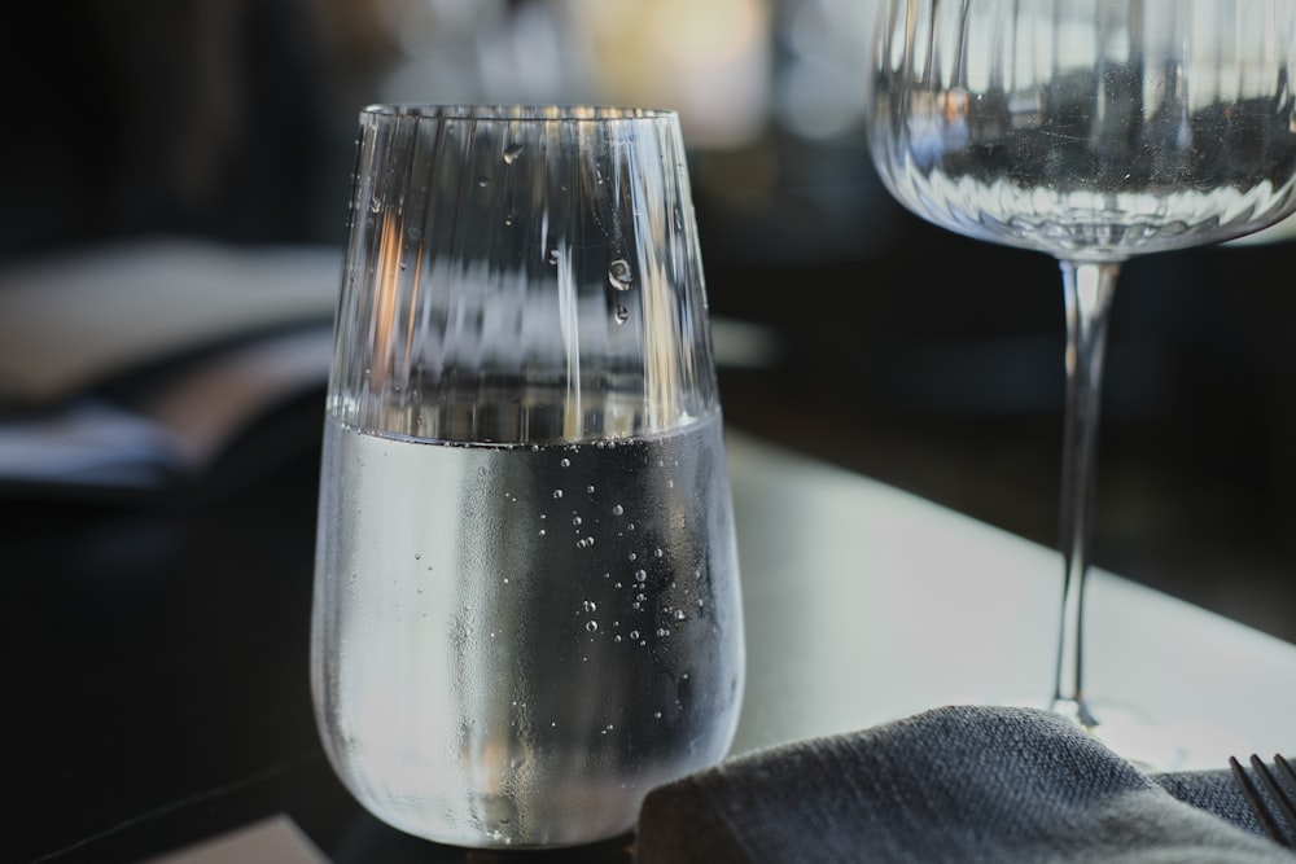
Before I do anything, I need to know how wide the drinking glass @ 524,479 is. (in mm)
68

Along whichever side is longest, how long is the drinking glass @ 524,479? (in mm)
122

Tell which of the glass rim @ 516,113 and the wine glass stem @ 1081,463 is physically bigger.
wine glass stem

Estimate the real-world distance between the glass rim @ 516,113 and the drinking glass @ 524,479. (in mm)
71

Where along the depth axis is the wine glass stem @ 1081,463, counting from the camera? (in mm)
439

